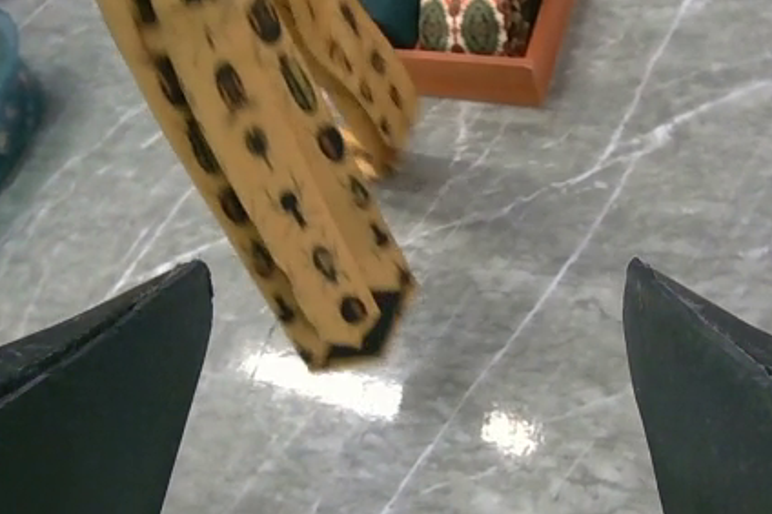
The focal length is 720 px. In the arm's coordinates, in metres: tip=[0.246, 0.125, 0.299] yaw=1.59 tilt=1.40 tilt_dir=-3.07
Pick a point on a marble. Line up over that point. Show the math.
Marble: pixel (570, 307)
Where the gripper would land: (583, 483)
Error right in the picture ≈ 0.001 m
Error up in the picture ≈ 0.103 m
Picture right, in the arm's axes = (cos(yaw), sin(yaw)) = (cos(1.59), sin(1.59)) = (-0.019, 1.000)
Picture up, in the arm's axes = (-sin(yaw), cos(yaw)) = (-1.000, -0.019)
Move = error right × picture right + error up × picture up = 0.001 × (-0.019, 1.000) + 0.103 × (-1.000, -0.019) = (-0.103, -0.001) m
Target = tip + move = (0.246, 0.125) + (-0.103, -0.001) = (0.143, 0.124) m
Distance to move = √((-0.103)² + (-0.001)²) = 0.103 m
Lined up before moving (within 0.02 m)? 0.103 ≥ 0.02, so no
